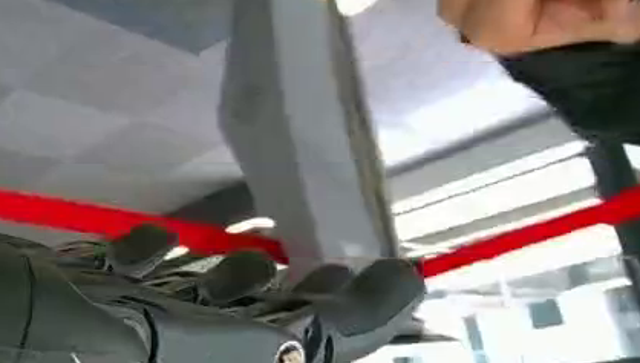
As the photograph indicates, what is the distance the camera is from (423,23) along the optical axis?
2.29 meters

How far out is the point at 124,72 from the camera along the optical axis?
2211mm

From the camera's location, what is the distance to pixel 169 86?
2.37m

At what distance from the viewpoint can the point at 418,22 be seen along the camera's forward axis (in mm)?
2286

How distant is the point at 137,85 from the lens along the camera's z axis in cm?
232.5

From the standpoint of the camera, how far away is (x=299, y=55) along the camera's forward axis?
1419 millimetres

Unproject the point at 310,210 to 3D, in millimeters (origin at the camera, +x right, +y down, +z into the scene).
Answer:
(-23, 52, 1254)

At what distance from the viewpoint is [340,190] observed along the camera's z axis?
1362 millimetres

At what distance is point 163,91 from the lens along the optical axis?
7.852ft

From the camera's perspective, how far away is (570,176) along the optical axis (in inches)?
141.19
